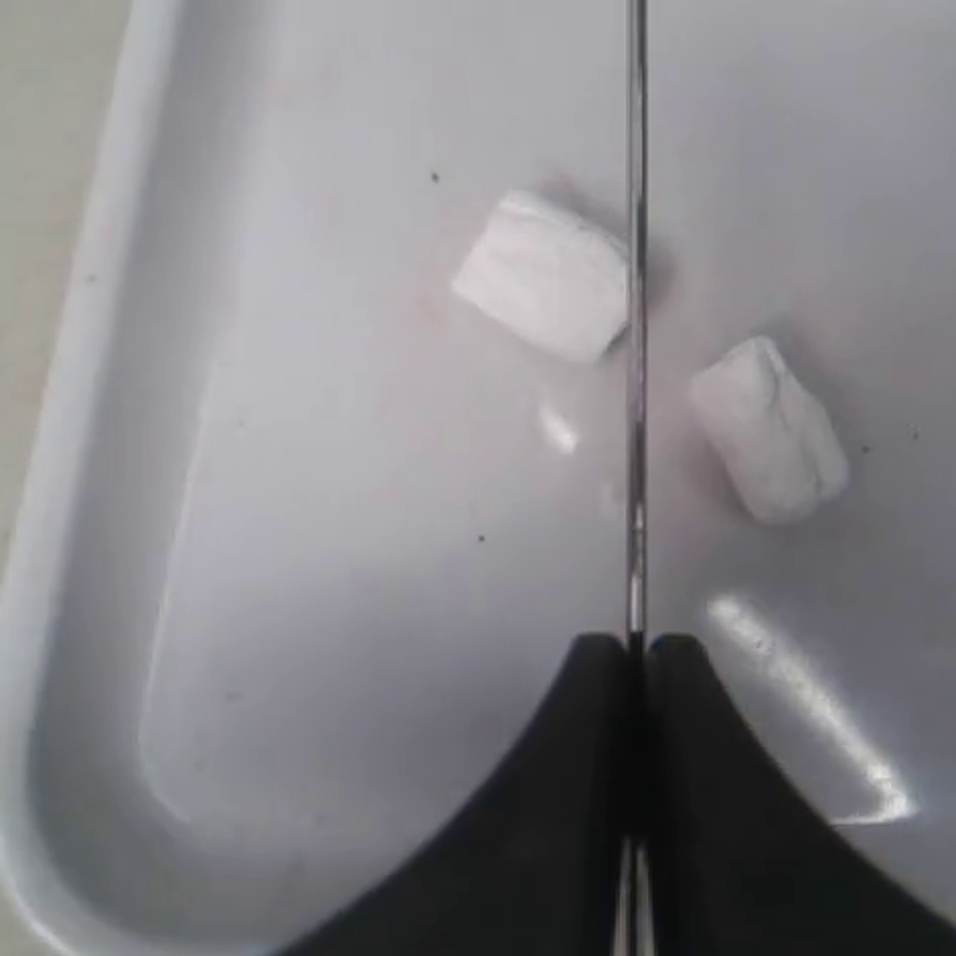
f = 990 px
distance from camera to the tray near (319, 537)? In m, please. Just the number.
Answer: 0.141
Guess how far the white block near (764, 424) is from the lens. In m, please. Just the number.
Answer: 0.166
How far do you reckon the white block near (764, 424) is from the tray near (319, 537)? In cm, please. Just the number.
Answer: 7.3
